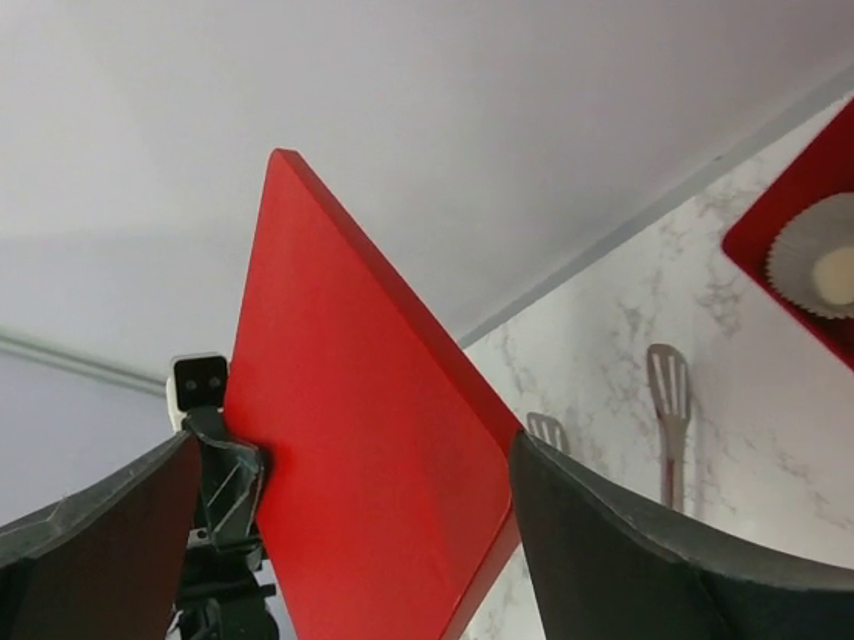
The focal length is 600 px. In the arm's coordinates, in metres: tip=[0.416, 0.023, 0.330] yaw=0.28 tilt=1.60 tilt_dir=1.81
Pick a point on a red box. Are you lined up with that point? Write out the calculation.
Red box: at (822, 173)
Where the gripper would land if lowered straight down: (491, 490)
Offset right in the image ≈ 0.079 m
Offset up in the image ≈ 0.235 m
Image right, in the arm's axes = (cos(yaw), sin(yaw)) = (cos(0.28), sin(0.28)) = (0.961, 0.276)
Image up, in the arm's axes = (-sin(yaw), cos(yaw)) = (-0.276, 0.961)
Move = offset right × image right + offset up × image up = 0.079 × (0.961, 0.276) + 0.235 × (-0.276, 0.961) = (0.011, 0.248) m
Goal = tip + move = (0.416, 0.023) + (0.011, 0.248) = (0.427, 0.271) m
Distance to move = √(0.011² + 0.248²) = 0.248 m
Lined up (within 0.02 m)? 0.248 ≥ 0.02, so no
